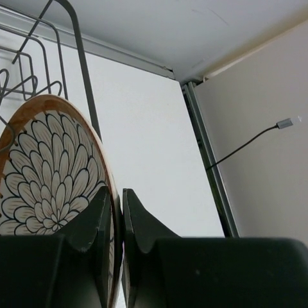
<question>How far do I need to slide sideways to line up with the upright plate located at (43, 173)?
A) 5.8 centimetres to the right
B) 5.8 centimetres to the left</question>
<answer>B</answer>
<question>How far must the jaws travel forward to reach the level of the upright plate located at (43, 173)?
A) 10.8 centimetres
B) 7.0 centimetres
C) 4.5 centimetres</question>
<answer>C</answer>
